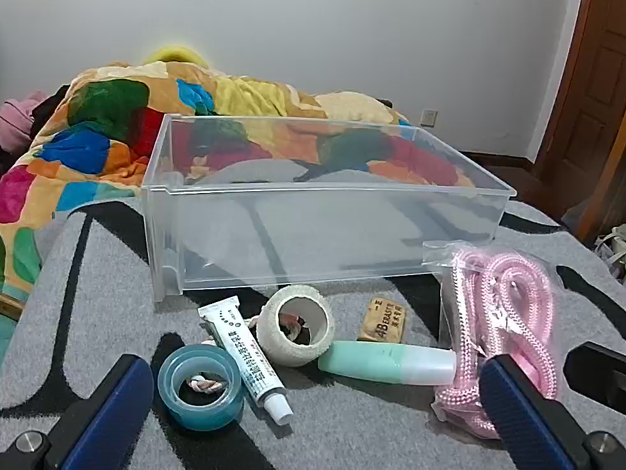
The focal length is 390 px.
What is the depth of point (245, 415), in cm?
17.4
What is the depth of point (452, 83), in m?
1.927
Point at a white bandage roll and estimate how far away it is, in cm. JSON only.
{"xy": [296, 326], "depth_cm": 20.6}
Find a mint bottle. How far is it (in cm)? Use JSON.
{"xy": [384, 361], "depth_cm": 19.5}
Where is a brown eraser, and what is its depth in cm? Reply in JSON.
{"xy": [384, 320], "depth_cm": 22.8}
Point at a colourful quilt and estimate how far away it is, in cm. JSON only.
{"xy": [93, 140], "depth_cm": 59.3}
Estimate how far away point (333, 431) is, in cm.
17.2
